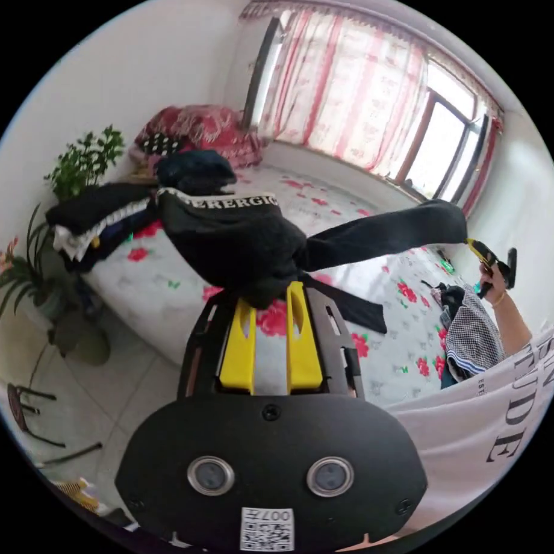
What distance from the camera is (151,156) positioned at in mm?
960

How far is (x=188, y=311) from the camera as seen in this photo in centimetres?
44.5

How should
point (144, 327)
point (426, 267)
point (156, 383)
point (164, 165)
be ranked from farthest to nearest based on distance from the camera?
1. point (426, 267)
2. point (164, 165)
3. point (144, 327)
4. point (156, 383)

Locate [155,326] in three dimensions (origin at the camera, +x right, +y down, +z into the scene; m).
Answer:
(-0.340, 0.135, 0.386)

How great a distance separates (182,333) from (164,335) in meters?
0.05

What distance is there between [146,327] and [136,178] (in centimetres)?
130.1

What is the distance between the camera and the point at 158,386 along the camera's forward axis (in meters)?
0.30

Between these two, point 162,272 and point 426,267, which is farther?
point 426,267

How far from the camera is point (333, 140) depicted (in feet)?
5.48

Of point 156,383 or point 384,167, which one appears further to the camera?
point 384,167

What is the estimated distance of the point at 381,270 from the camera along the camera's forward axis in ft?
2.98

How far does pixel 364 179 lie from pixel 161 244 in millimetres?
2343

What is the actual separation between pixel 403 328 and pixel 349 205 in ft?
5.08

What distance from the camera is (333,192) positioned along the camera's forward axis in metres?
1.94

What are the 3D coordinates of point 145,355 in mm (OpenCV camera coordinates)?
(-356, 211, 343)

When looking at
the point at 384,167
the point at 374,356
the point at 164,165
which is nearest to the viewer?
the point at 374,356

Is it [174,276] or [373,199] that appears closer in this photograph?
[174,276]

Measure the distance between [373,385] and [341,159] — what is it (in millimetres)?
2359

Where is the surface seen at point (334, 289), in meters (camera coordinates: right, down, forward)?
(0.235, 0.052, 0.667)

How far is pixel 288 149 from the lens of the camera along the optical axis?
1.88 metres

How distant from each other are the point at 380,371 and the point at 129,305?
833 millimetres

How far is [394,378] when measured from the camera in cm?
43.5

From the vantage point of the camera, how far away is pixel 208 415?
0.137ft
